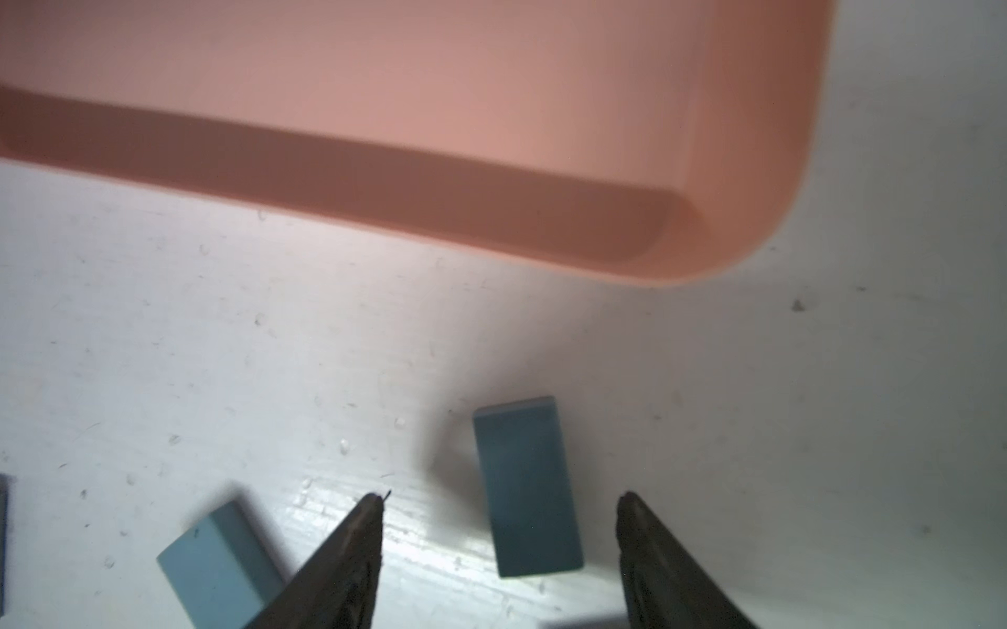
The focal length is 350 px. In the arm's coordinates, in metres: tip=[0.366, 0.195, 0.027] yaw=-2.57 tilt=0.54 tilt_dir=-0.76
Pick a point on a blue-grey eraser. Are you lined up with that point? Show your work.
Blue-grey eraser: at (526, 484)
Spot straight below the gripper: (506, 500)
Offset right in the image ≈ 0.005 m
Offset up in the image ≈ 0.005 m
Image right, in the arm's axes = (cos(yaw), sin(yaw)) = (cos(-2.57), sin(-2.57)) = (-0.841, -0.541)
Image up, in the arm's axes = (-sin(yaw), cos(yaw)) = (0.541, -0.841)
Move = offset right * image right + offset up * image up = 0.005 * (-0.841, -0.541) + 0.005 * (0.541, -0.841) = (-0.001, -0.007) m
Target = tip + move = (0.366, 0.195) + (-0.001, -0.007) = (0.365, 0.188) m
Length of the move = sqrt((-0.001)^2 + (-0.007)^2) = 0.007 m
Lined up (within 0.02 m)? 0.007 < 0.02, so yes
